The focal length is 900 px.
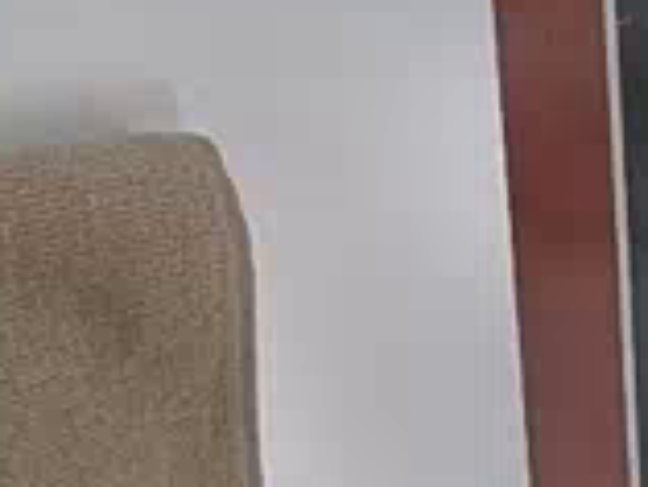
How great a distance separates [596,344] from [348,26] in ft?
9.344

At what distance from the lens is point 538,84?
252.5cm

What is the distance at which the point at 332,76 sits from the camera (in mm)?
339

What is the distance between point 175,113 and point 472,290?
8.12 inches

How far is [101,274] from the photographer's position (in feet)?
0.764

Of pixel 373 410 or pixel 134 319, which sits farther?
pixel 373 410

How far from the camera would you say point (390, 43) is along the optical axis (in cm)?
36.8

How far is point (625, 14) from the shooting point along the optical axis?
3.055 m

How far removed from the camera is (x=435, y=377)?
41.3 centimetres

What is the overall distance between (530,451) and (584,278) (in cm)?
59.7

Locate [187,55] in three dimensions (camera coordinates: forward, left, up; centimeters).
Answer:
(28.0, 4.3, 5.8)

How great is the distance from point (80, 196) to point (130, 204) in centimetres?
1.6

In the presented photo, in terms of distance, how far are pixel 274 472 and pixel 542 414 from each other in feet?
8.175

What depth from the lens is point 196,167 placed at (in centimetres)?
26.3

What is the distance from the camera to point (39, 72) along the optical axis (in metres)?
0.236

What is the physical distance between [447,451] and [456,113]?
0.515 feet

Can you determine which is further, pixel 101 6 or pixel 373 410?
pixel 373 410

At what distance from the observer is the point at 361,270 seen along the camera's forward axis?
0.361 metres

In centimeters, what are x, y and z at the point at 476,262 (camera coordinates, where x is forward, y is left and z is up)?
(43.8, -7.1, -1.0)

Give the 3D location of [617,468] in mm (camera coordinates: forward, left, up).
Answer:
(3289, -1042, -814)

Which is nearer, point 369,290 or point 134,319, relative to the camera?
point 134,319
